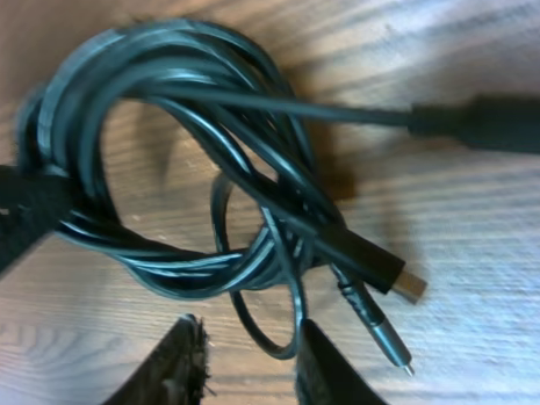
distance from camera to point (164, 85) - 11.4 cm
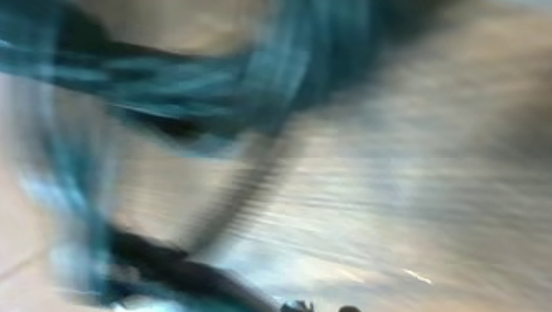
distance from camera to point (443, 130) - 9.7 cm
